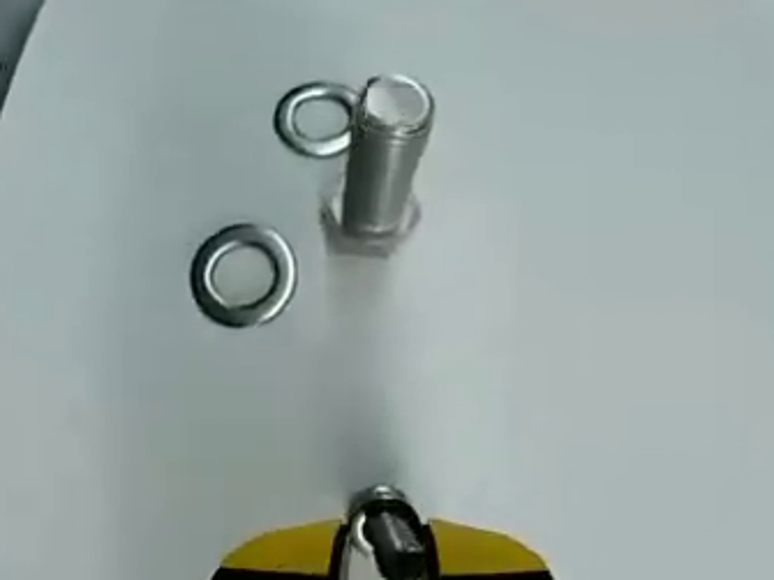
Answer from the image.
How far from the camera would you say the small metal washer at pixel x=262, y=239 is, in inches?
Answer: 6.5 in.
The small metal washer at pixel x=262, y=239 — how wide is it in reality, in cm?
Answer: 3.7 cm.
